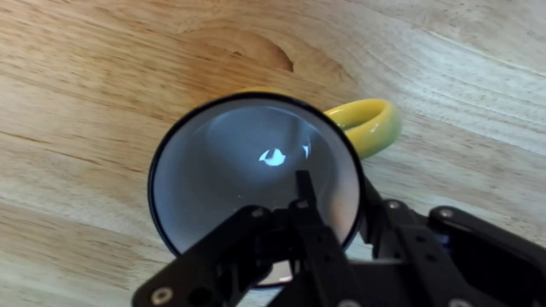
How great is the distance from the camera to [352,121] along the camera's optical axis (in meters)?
0.178

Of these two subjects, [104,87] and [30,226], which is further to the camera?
[30,226]

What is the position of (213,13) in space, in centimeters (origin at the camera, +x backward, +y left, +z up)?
(-19.4, 3.8, 8.8)

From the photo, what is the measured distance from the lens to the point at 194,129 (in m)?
0.139

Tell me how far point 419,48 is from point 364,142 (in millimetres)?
95

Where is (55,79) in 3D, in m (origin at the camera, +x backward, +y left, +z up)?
(-0.204, 0.143, 0.050)

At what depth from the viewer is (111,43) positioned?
7.80 inches

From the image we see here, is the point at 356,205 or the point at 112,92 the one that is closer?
the point at 356,205

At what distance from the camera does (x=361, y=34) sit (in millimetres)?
199

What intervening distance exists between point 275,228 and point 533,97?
209 millimetres

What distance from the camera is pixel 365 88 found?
0.209m

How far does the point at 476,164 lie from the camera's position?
0.226m

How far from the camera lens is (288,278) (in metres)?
0.151

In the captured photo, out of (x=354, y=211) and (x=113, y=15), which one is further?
(x=113, y=15)

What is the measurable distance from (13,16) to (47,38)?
2.3 cm

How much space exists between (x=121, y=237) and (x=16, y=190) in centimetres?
8.1

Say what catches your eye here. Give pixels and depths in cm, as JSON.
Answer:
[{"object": "yellow handle", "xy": [379, 128], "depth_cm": 15.0}]

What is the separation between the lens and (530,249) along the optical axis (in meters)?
0.099
